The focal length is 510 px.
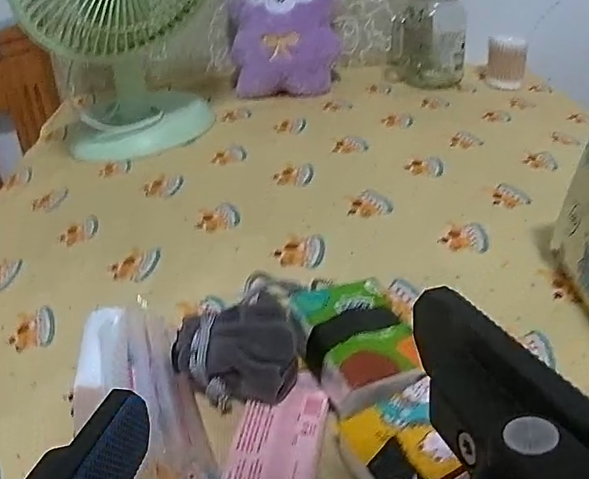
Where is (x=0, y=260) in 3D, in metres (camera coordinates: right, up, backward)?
(-0.239, -0.015, -0.363)

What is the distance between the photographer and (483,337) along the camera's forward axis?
7.7 cm

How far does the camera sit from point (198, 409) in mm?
241

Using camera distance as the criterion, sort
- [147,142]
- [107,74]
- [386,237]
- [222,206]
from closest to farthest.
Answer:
[386,237], [222,206], [147,142], [107,74]

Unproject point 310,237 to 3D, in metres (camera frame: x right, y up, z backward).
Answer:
(0.011, 0.001, -0.363)

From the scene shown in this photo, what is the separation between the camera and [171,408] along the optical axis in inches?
8.75

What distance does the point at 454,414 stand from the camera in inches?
2.81

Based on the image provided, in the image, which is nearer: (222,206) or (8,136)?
(222,206)

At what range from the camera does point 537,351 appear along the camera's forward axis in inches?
10.02

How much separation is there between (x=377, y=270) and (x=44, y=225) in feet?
0.935

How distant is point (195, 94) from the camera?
1.965 feet

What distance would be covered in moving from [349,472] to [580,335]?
0.525 ft

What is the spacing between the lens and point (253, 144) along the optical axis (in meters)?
0.503

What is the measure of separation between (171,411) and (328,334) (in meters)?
0.084

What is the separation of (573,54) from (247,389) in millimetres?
796

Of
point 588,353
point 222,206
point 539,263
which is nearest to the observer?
point 588,353

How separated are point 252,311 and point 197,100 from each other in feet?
1.310

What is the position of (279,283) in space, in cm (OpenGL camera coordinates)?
(-1.0, -2.8, -31.9)

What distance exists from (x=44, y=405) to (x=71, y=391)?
0.018 m

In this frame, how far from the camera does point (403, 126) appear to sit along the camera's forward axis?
52.2 cm

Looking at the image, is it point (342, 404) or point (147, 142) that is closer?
point (342, 404)

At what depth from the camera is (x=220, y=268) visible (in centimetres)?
33.9

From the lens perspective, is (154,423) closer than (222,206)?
Yes
